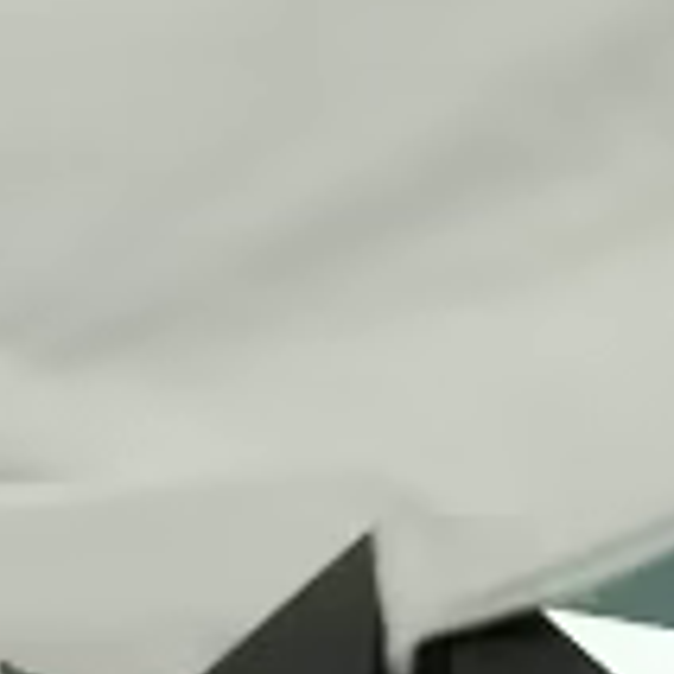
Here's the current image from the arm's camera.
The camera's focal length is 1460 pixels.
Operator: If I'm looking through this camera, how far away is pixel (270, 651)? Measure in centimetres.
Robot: 15.3 centimetres.
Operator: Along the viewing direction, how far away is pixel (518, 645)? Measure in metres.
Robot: 0.154 metres.
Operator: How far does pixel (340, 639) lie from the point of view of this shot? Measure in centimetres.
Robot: 15.6 centimetres.
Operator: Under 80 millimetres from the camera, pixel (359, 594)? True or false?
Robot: False.
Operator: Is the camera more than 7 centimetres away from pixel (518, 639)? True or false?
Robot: True.
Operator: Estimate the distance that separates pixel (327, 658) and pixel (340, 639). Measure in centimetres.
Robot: 0.6 centimetres.
